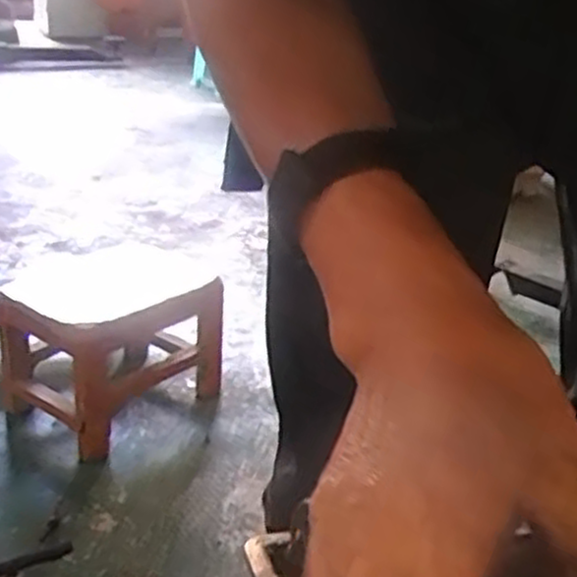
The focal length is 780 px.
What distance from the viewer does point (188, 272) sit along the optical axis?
6.901 ft

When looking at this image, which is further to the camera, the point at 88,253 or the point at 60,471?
the point at 88,253

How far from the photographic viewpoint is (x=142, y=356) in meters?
1.506

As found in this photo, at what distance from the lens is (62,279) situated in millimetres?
1912

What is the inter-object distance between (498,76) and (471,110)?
0.024m

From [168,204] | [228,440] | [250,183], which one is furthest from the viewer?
[168,204]

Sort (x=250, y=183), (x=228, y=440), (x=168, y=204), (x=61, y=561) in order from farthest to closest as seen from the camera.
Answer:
1. (x=168, y=204)
2. (x=228, y=440)
3. (x=61, y=561)
4. (x=250, y=183)

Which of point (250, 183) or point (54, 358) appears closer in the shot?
point (250, 183)

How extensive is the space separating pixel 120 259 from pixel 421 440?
1882mm

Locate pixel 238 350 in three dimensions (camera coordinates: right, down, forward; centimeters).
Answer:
(-10.0, 12.4, 157.6)

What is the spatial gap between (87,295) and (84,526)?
92.0 cm

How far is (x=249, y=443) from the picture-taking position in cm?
129.8

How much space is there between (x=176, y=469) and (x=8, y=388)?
11.41 inches

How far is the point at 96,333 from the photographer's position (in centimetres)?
115.2

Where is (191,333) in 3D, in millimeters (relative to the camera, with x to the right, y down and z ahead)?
(-193, 90, 1565)

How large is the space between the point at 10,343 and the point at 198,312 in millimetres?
304

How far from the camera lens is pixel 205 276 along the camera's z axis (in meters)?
2.103

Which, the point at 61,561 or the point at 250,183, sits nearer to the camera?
the point at 250,183

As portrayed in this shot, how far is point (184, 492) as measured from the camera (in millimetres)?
1174

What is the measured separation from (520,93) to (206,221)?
180.8 centimetres

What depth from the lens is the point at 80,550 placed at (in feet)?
3.417

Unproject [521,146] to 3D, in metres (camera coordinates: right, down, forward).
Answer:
(0.133, -0.081, 0.444)

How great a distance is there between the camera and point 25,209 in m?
2.333
